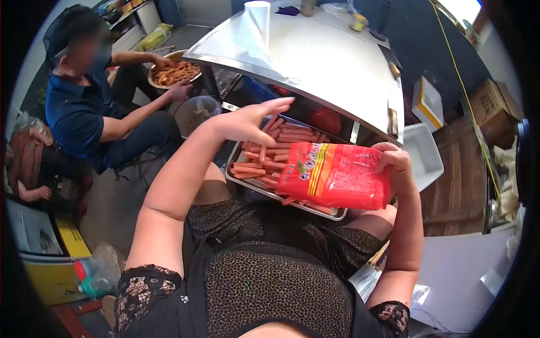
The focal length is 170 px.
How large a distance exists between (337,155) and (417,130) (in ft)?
2.304

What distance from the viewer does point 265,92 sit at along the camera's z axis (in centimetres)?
88.7

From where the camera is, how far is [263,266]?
0.763 feet

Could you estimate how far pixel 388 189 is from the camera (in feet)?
0.923

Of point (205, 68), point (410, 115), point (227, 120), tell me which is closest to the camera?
point (227, 120)

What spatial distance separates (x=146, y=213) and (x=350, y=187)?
0.370 m

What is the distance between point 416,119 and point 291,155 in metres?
0.973

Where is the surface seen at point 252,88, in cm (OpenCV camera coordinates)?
(-8.7, -43.5, 94.4)

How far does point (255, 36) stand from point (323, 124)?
577 millimetres

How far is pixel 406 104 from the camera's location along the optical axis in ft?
2.614

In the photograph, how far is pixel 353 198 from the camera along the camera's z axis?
28.6 cm

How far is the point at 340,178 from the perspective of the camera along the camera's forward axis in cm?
33.5

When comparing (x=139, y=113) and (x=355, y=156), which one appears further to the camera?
(x=139, y=113)

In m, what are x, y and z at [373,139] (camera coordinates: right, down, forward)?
(0.570, -0.129, 0.797)

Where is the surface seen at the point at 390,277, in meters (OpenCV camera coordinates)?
(0.276, 0.255, 0.249)

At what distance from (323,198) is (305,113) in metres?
0.617

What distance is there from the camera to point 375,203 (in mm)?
251

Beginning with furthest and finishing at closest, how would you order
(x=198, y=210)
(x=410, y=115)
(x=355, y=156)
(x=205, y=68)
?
(x=410, y=115)
(x=205, y=68)
(x=198, y=210)
(x=355, y=156)

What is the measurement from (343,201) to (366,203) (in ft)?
0.159

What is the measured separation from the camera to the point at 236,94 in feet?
3.536

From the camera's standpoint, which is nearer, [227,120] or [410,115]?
[227,120]

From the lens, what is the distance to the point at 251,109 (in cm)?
30.1
